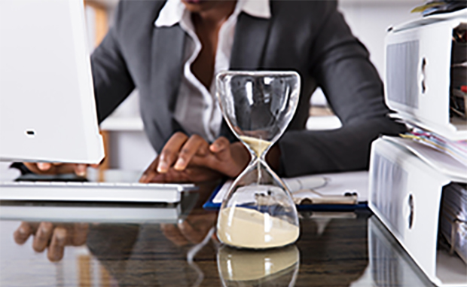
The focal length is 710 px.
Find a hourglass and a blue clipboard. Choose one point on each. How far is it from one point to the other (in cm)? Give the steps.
Hourglass: at (258, 182), depth: about 72.5 cm
Blue clipboard: at (299, 208), depth: about 86.0 cm
Gap across the image: about 6.6 cm
Depth gap = 86.0 - 72.5 = 13.5 cm
Distance = sqrt(gap across the image^2 + depth gap^2) = sqrt(6.6^2 + 13.5^2) = 15.0 cm
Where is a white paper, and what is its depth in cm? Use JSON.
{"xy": [327, 189], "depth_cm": 92.8}
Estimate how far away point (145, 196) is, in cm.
89.4
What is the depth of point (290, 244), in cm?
72.8
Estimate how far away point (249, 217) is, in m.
0.709
